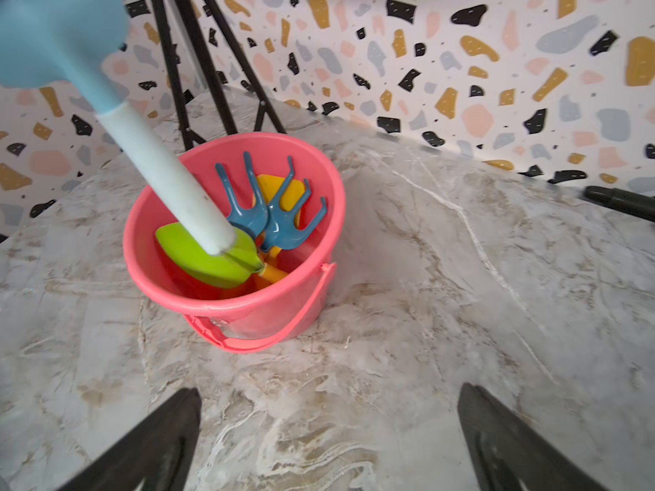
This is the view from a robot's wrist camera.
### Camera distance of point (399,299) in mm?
about 395 millimeters

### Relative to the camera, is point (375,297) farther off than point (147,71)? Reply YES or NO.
NO

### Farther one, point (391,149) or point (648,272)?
point (391,149)

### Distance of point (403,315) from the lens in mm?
about 383 millimeters

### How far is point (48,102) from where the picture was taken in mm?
about 528 millimeters

